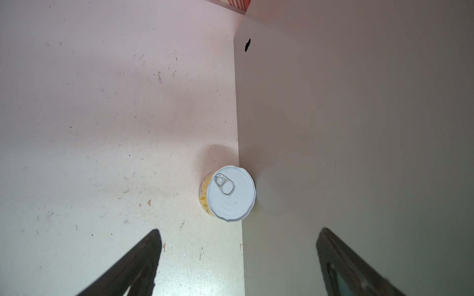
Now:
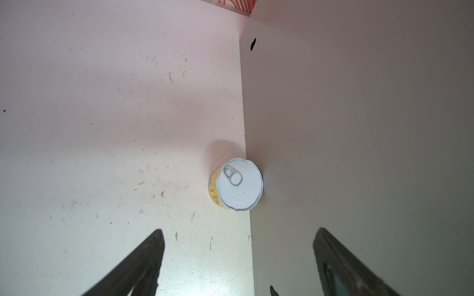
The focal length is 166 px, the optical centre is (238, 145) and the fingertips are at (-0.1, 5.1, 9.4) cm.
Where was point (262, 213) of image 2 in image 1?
[255, 220]
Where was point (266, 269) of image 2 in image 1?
[259, 278]
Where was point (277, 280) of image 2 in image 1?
[272, 288]
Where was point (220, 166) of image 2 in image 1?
[212, 173]
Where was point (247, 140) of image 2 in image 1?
[240, 145]
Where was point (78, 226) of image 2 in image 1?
[54, 240]
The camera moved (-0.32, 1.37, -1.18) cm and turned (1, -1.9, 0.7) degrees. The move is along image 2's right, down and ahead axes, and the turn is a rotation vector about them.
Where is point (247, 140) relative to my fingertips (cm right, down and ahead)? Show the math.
Same point in image 1: (240, 145)
Lens distortion: small
With the camera's turn undone = (240, 145) rotated by (-1, 1.9, -0.7) degrees = (246, 148)
Shift in y = 148 − 140 = 8 px, too small to triangulate
Estimated depth ≈ 33.0 cm
Right of the camera ≈ 1.8 cm
Down from the camera ≈ -0.8 cm
From the fingertips = (right, down, depth) − fingertips = (1.8, -0.8, 33.0) − (-0.1, 5.1, 9.4) = (1.9, -5.9, 23.6) cm
Is that point where the fingertips would close? no
